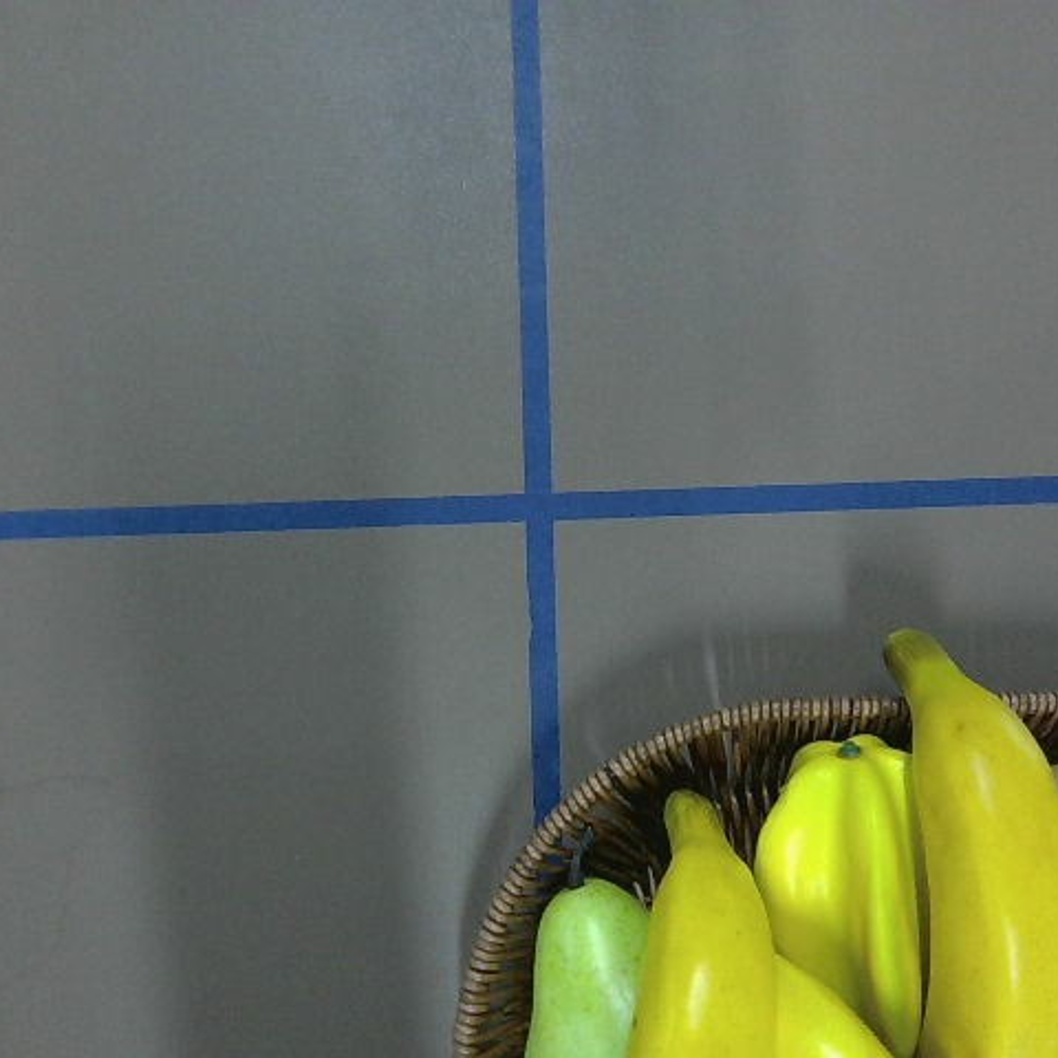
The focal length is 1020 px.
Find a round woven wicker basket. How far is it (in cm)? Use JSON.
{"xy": [732, 754], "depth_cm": 34.3}
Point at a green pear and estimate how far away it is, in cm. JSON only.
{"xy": [589, 948], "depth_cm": 30.7}
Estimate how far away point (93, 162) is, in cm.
36.8
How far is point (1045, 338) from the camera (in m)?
0.378
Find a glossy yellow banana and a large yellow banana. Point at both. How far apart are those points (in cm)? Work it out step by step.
Glossy yellow banana: pixel (706, 968), depth ≈ 26.9 cm
Large yellow banana: pixel (1010, 992), depth ≈ 26.2 cm
Difference in the image plane ≈ 7.8 cm
Depth difference = 26.9 - 26.2 = 0.7 cm
Total distance = √(difference in the image plane² + depth difference²) = √(7.8² + 0.7²) = 7.8 cm
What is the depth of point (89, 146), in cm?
36.8
